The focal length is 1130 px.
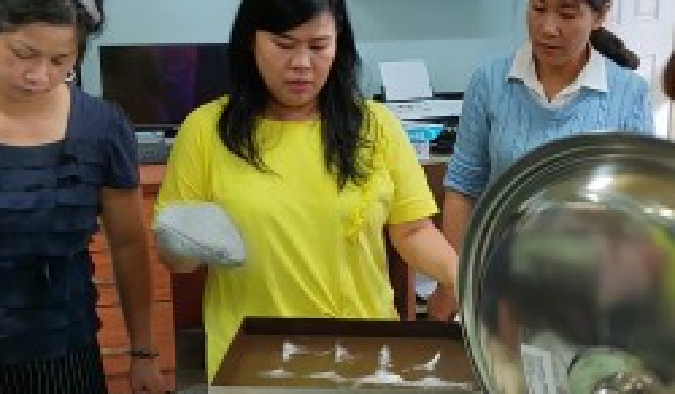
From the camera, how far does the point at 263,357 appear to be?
159 cm

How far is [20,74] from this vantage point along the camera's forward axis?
5.78 feet

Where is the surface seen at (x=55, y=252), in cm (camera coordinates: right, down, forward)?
(-44, 9, 184)

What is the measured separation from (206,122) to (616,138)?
1.25 m

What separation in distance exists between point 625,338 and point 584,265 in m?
0.06

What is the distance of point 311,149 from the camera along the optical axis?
1910mm

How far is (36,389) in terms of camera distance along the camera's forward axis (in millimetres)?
1890

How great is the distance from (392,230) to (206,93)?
229 centimetres

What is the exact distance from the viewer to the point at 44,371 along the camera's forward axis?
189 cm

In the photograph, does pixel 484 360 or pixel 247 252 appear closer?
pixel 484 360

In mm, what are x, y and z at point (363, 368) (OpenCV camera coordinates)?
(35, 236, 1543)

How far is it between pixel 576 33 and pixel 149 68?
2153 mm

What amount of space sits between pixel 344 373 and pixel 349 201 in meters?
0.45

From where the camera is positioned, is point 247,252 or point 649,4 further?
point 649,4

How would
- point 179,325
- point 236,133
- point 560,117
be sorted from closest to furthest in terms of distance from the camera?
1. point 236,133
2. point 560,117
3. point 179,325

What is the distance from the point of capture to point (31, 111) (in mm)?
1854

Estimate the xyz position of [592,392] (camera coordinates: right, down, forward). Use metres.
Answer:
(0.18, 0.14, 0.78)

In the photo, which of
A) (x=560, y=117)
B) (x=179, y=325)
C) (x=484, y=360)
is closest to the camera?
(x=484, y=360)

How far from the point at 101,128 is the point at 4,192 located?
0.66ft

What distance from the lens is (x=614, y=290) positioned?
2.48 ft

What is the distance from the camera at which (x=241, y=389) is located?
1417mm

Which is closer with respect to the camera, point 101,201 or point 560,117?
point 101,201

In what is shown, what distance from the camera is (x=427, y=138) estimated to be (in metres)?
4.02
